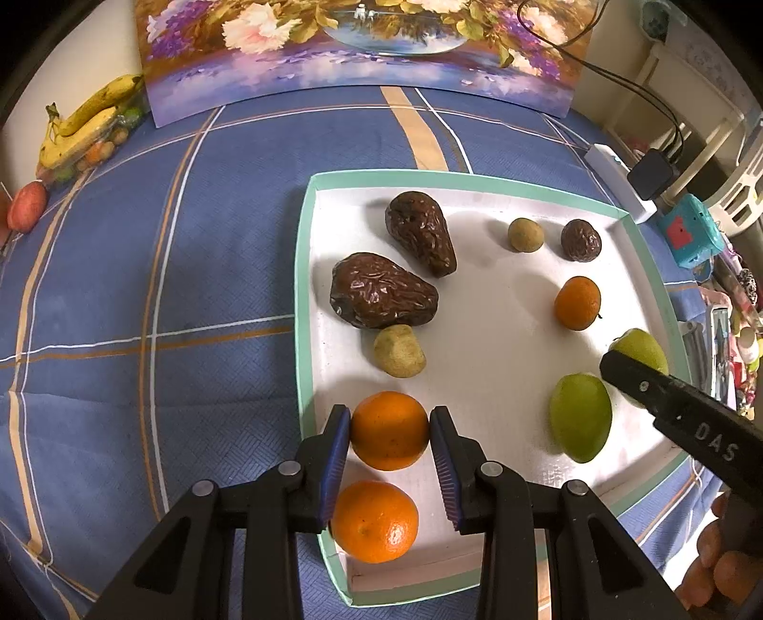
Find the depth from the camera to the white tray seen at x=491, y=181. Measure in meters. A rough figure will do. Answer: around 0.17 m
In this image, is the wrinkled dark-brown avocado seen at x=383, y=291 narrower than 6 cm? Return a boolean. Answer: true
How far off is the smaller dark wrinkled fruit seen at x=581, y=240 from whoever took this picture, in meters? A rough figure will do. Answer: around 0.17 m
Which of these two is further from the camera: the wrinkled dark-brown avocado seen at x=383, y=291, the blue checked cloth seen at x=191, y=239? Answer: the blue checked cloth
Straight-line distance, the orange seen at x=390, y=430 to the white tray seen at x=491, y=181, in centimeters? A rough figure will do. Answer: around 17 cm
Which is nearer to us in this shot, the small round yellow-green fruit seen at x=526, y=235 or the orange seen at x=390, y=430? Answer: the orange
